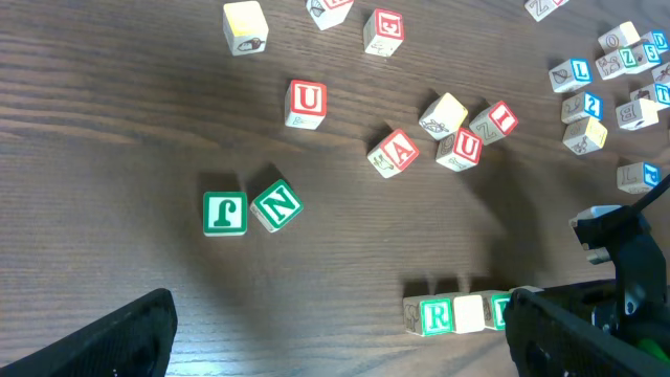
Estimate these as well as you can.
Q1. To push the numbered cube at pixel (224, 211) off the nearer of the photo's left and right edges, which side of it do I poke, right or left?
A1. right

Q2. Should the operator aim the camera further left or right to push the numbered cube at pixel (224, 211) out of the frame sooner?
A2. right

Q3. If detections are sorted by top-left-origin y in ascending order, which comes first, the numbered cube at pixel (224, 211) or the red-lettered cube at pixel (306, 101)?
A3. the red-lettered cube

